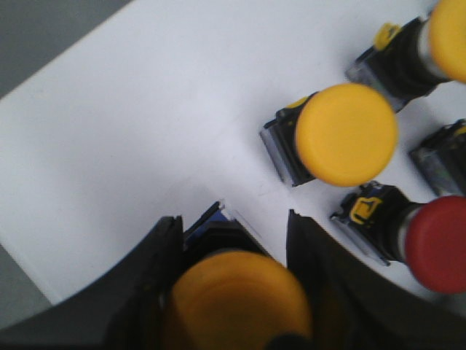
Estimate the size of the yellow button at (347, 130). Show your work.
Physical size ≈ 3.8 cm
Edge pixels: (330, 183), (362, 85)
Size in pixels = sqrt((362 - 330)^2 + (183 - 85)^2) = 103 px
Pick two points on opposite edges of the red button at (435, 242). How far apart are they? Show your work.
Physical size ≈ 3.5 cm
Edge pixels: (435, 200), (435, 290)
Size in pixels = 290 - 200 = 90 px
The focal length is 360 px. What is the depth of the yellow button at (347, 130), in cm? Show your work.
Distance = focal length * physical size / size in pixels = 360 * 3.8 / 103 = 13.3 cm
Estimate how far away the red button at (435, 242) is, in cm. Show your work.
Distance = focal length * physical size / size in pixels = 360 * 3.5 / 90 = 14.0 cm
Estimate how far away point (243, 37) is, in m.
0.205
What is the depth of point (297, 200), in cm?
20.8
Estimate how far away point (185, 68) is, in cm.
20.1
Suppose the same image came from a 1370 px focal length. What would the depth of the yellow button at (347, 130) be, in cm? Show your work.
Distance = focal length * physical size / size in pixels = 1370 * 3.8 / 103 = 50.5 cm
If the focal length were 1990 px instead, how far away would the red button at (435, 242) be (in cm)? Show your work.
Distance = focal length * physical size / size in pixels = 1990 * 3.5 / 90 = 77.4 cm
